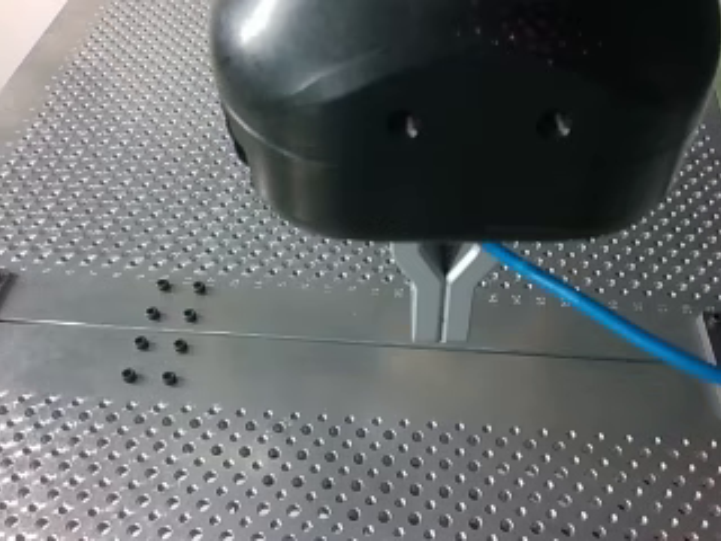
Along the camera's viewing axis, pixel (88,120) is 74.0 cm out.
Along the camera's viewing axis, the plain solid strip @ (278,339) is 54.5 cm out.
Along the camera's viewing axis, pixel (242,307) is 56.7 cm out.
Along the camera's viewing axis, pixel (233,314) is 56.2 cm out.
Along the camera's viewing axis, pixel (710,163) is 68.6 cm out.
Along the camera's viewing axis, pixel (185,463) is 47.5 cm out.
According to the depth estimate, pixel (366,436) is 48.6 cm from the camera.
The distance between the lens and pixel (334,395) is 50.9 cm.
